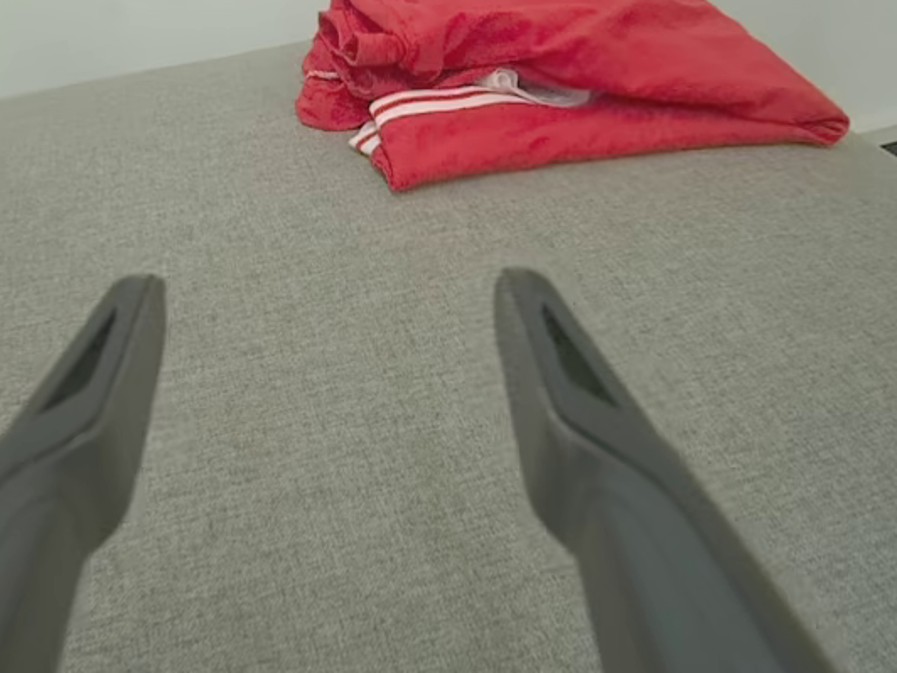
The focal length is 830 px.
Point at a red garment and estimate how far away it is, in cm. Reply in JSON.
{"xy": [594, 69], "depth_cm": 34.6}
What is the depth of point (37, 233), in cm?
31.9
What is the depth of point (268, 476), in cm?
22.2
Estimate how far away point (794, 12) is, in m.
0.767
